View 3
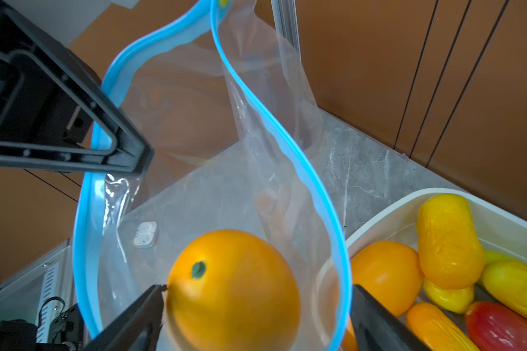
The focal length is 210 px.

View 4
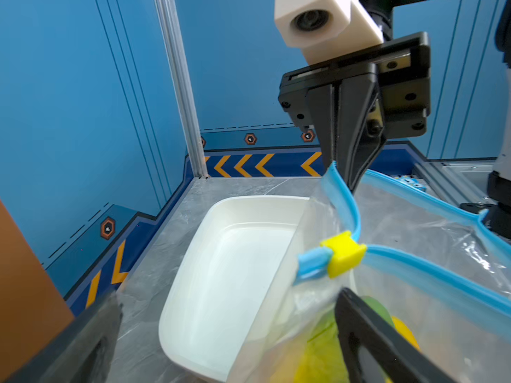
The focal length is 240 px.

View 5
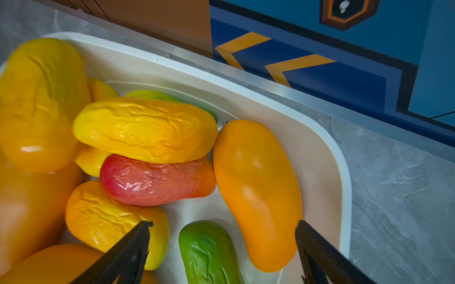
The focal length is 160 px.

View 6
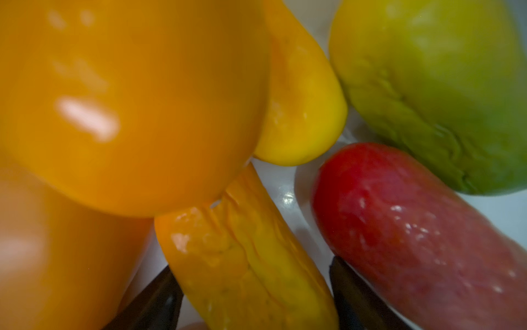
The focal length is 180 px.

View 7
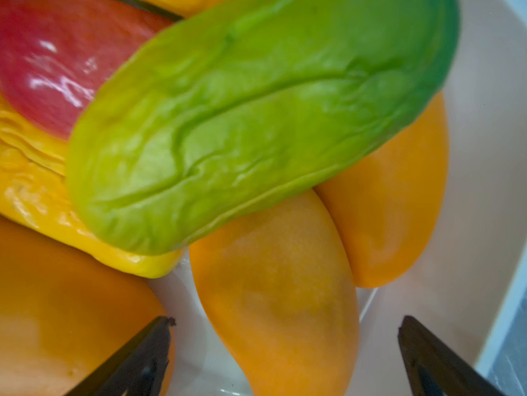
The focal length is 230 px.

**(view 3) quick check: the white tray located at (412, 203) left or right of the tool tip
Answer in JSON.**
{"answer": "right"}

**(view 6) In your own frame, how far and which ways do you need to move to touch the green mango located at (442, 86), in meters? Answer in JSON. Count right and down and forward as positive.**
{"right_m": 0.057, "down_m": -0.082, "forward_m": 0.000}

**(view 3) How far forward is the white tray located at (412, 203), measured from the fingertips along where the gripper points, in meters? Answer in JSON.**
{"answer_m": 0.196}

